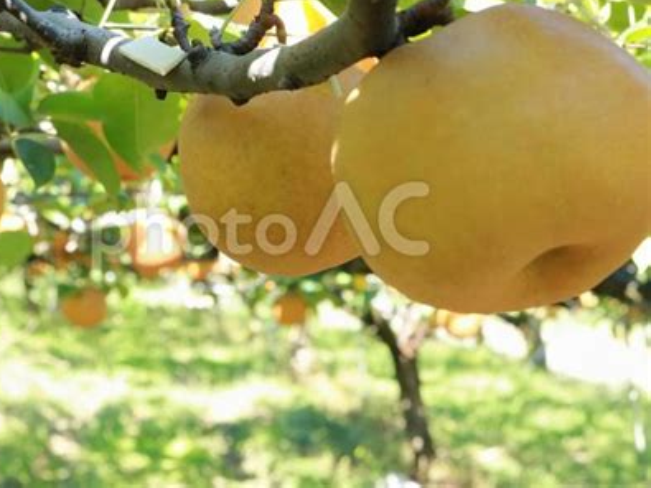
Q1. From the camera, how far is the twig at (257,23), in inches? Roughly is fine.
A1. Its depth is about 31 in.

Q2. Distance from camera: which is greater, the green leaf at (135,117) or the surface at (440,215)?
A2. The green leaf at (135,117) lies farther out.

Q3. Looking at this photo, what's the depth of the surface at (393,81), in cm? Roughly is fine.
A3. That's 69 cm.

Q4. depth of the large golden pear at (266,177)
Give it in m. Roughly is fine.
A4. 0.82 m, roughly.

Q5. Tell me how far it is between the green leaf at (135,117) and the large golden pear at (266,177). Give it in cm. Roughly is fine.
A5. Estimated: 34 cm.

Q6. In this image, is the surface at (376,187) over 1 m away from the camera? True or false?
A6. False.

